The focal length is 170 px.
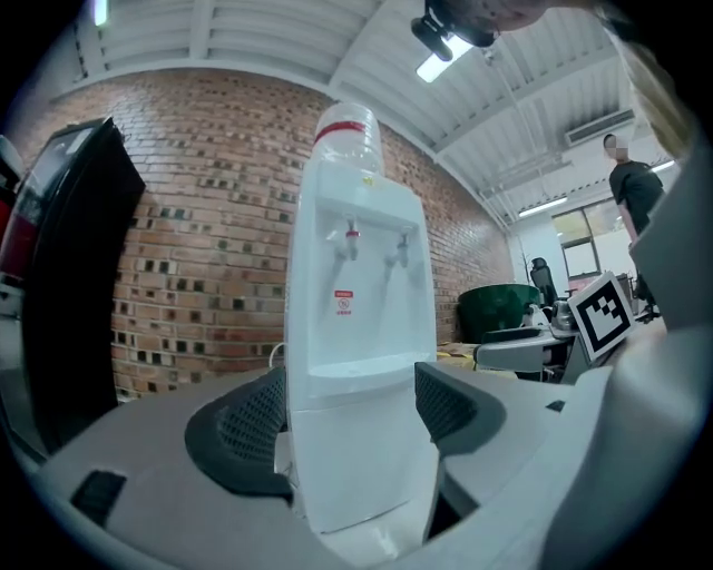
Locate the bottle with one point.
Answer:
(348, 128)

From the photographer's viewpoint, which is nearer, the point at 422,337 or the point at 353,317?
the point at 353,317

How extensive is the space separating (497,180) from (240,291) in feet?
14.281

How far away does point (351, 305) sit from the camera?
11.95 inches

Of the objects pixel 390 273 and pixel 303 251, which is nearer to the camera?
pixel 303 251

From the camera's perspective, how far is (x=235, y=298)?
599 millimetres

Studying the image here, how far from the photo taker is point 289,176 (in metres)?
0.789

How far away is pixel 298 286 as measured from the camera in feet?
0.796

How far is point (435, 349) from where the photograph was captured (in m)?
0.328

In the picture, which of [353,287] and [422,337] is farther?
[422,337]

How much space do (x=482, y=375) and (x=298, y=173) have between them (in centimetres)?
107.1

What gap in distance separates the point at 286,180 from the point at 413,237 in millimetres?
778

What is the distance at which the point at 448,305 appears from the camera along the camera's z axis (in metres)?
1.353

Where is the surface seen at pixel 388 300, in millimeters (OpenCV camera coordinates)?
(71, 35, 336)

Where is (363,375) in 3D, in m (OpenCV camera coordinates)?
(0.016, 0.138, 0.231)

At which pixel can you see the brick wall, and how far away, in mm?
(213, 224), 580 mm

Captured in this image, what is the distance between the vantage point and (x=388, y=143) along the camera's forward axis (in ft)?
4.364

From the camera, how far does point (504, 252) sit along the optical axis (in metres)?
3.108

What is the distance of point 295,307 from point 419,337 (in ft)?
0.862
